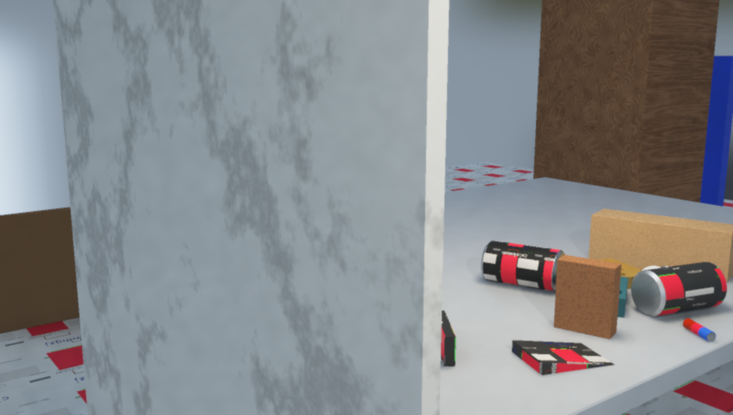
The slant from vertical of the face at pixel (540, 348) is 81 deg.
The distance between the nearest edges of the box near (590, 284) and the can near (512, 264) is 10.6 centimetres.
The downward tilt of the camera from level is 12 deg.
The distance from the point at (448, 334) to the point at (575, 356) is 15.8 centimetres.
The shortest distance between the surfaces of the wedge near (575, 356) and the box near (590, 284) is 3.2 centimetres.
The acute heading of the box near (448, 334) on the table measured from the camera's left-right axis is 88 deg.
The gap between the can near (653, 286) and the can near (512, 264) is 11.0 centimetres.
